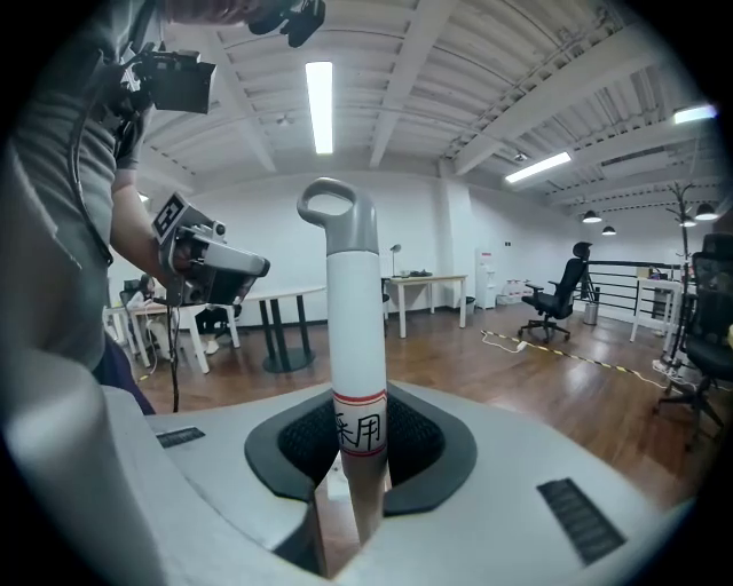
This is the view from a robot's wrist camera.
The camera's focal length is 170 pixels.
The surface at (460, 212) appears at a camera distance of 331.5 centimeters.
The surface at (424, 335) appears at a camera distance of 250.1 centimeters.
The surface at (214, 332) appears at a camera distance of 232.3 centimeters.
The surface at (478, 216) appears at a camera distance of 367.5 centimeters.
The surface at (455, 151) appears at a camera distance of 286.3 centimeters.
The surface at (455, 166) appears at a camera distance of 312.4 centimeters.
